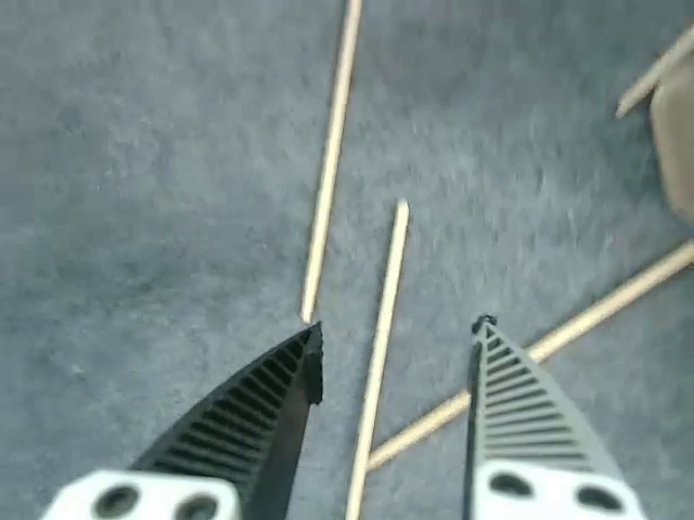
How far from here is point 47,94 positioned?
29.6 cm

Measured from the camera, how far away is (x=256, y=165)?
0.265 meters

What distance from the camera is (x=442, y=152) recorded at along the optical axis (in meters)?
0.246

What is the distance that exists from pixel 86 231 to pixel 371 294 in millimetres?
168

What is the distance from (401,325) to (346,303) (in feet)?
0.098

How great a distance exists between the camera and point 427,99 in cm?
25.1

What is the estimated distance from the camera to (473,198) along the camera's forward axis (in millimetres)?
241

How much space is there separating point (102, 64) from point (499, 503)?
314 millimetres

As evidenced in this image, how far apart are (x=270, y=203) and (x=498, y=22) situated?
0.148 meters

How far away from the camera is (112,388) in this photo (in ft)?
0.882

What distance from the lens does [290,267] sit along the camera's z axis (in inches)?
10.04

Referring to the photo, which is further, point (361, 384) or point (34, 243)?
point (34, 243)

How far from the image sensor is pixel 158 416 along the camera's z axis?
0.262m

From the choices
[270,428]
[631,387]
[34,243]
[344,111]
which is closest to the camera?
[270,428]

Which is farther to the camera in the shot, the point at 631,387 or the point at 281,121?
the point at 281,121

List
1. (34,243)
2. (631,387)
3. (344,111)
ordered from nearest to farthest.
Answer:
(631,387) → (344,111) → (34,243)

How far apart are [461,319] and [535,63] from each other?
131 millimetres

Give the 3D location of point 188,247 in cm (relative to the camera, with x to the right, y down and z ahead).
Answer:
(-8.6, -0.7, 26.8)

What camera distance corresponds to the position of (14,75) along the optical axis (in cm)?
30.2

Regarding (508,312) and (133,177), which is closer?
(508,312)

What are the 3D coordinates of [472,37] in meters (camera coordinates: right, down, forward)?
(0.064, -0.113, 0.250)

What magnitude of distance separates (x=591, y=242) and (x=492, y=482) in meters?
0.184

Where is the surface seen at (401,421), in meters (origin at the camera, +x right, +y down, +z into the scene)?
(0.027, 0.079, 0.238)
